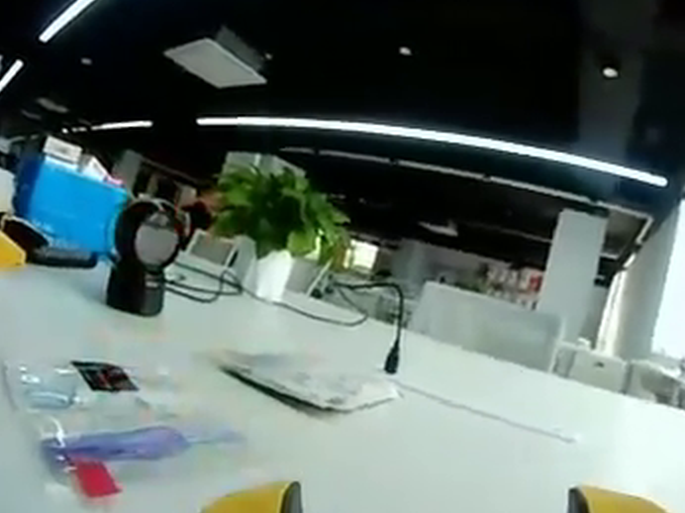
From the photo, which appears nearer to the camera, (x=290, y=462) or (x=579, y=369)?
(x=290, y=462)

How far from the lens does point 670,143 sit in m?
2.717

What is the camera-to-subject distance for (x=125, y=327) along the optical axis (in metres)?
0.406

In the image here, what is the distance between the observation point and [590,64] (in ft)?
7.860

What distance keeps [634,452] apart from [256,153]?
18.907 feet

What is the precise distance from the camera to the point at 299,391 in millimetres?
346

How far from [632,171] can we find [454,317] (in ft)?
11.147

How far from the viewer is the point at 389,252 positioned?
5.251 meters

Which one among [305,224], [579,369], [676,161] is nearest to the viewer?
[305,224]

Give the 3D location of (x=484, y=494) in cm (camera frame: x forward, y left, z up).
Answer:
(23.6, -8.7, -15.9)

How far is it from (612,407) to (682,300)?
3.015 metres

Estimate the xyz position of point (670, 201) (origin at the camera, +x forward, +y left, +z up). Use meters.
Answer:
(3.548, -3.511, 0.699)

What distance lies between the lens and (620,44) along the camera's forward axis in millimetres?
2060

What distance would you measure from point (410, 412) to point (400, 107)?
4.104 meters

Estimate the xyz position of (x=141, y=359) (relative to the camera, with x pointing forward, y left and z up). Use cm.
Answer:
(33.2, 18.2, -8.3)

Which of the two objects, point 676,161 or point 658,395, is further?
point 676,161

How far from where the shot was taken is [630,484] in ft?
0.873

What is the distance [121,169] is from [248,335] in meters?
6.278

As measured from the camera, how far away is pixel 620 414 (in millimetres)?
558

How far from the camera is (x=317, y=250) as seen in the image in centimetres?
100.7

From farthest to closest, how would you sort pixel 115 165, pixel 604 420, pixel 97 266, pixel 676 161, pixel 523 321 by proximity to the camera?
pixel 115 165
pixel 676 161
pixel 523 321
pixel 97 266
pixel 604 420

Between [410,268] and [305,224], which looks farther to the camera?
[410,268]

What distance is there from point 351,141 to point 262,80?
1.358 meters
